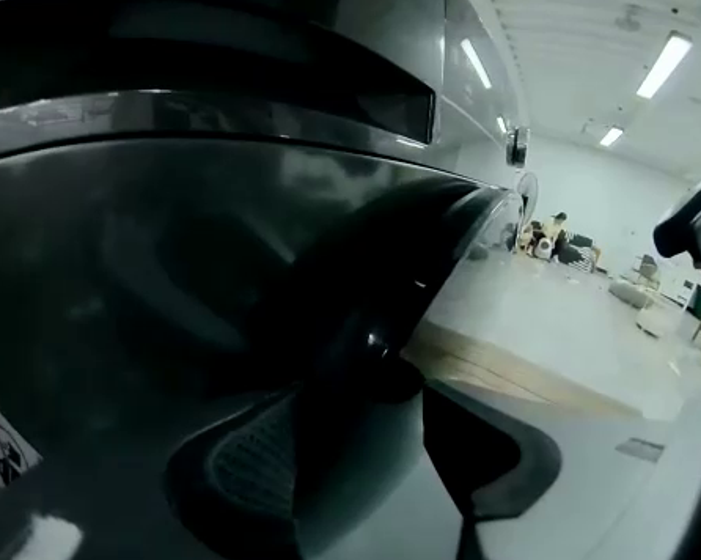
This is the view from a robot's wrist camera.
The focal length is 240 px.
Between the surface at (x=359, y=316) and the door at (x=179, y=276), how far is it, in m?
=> 0.062
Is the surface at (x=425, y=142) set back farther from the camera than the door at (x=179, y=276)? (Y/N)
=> Y
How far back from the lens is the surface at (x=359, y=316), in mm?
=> 91
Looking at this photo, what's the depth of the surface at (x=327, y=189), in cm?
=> 8.5
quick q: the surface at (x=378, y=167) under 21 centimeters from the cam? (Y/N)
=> Y
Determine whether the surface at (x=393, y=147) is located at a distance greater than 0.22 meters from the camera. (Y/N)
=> N
